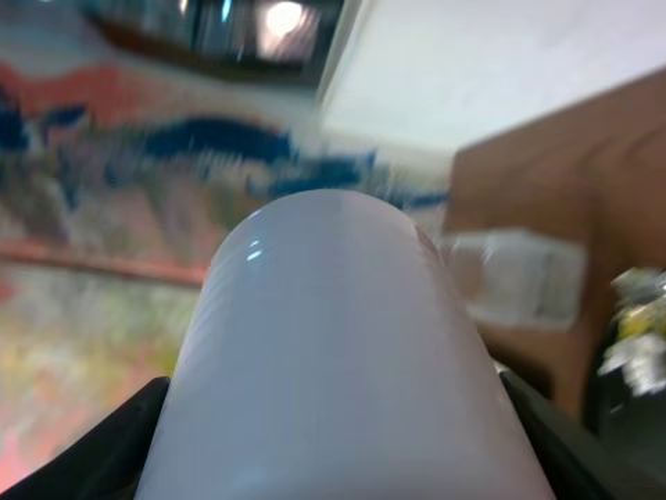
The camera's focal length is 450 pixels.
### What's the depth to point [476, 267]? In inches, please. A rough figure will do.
Maybe 36 inches.

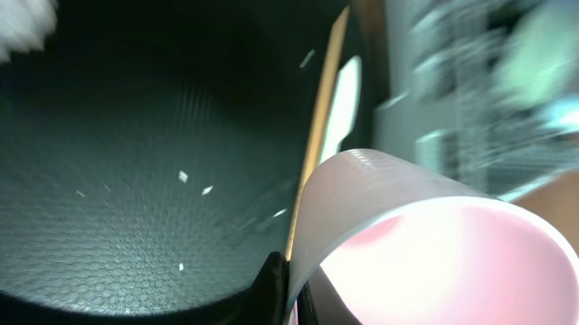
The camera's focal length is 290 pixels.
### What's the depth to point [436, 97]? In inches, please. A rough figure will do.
Maybe 11 inches.

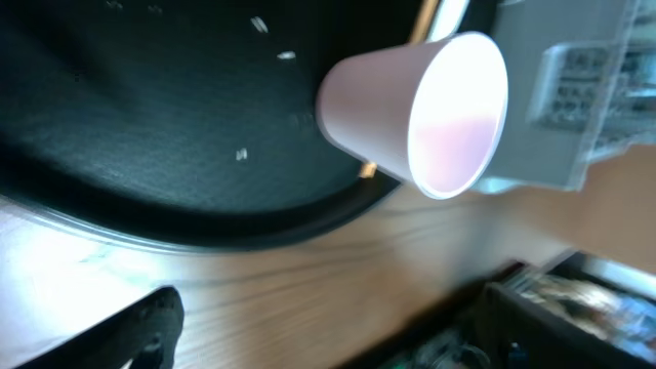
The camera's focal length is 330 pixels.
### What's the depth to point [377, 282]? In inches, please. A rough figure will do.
Maybe 12 inches.

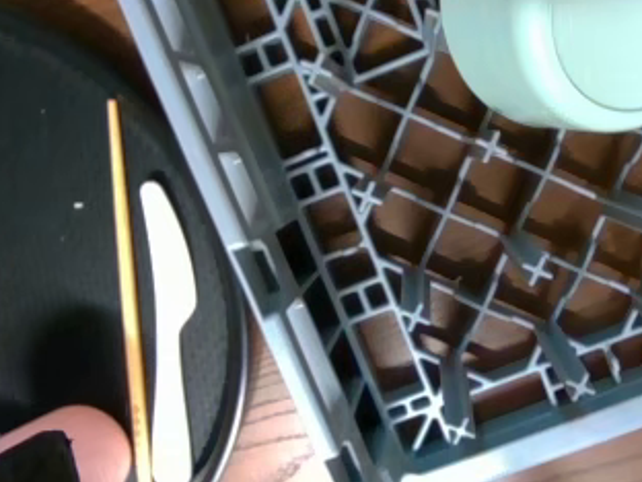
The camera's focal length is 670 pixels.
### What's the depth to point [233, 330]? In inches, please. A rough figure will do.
Maybe 15 inches.

